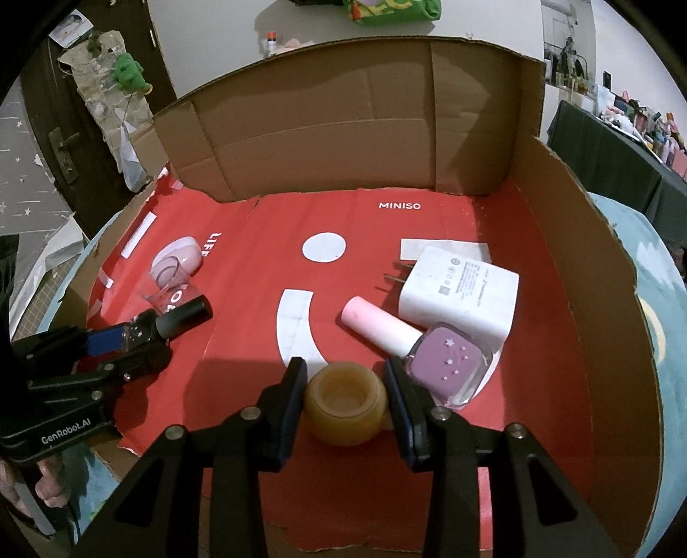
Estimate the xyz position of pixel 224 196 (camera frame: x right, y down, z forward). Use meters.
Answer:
(-0.137, -0.116, 0.263)

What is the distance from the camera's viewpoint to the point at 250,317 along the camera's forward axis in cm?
16.4

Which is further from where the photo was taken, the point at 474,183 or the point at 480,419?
the point at 474,183

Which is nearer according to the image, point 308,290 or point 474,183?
point 308,290

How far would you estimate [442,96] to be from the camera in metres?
0.143

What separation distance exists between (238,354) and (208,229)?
0.164 m

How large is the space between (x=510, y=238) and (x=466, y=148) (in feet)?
0.269

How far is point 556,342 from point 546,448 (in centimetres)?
5.4

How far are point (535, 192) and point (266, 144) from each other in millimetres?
228

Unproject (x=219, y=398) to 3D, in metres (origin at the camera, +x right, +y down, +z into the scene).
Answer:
(-0.073, 0.058, 0.132)

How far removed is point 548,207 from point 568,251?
1.45 inches

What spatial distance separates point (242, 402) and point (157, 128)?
295 millimetres

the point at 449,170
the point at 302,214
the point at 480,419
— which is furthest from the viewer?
the point at 302,214

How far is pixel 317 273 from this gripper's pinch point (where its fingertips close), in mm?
75

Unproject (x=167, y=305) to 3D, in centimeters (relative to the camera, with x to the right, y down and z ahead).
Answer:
(-14.9, 0.7, 18.6)

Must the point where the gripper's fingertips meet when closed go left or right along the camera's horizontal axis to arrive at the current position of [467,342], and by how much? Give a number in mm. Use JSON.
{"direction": "right", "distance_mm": 57}

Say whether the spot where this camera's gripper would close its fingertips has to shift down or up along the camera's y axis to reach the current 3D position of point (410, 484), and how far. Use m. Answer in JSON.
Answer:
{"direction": "down", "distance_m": 0.048}

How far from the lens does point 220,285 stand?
0.615 feet

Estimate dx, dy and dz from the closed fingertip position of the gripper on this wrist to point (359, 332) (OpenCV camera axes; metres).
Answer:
(0.007, -0.018, 0.008)

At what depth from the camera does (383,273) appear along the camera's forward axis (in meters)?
0.172

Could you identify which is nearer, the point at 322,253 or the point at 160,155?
the point at 322,253

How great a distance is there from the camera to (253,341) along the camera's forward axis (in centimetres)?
15.3

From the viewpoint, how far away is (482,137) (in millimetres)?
160

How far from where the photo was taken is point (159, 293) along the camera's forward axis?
190 mm

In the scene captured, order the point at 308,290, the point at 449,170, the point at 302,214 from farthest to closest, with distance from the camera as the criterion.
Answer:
the point at 302,214, the point at 449,170, the point at 308,290

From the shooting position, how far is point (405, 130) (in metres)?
0.176

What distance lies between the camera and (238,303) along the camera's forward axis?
0.173 m
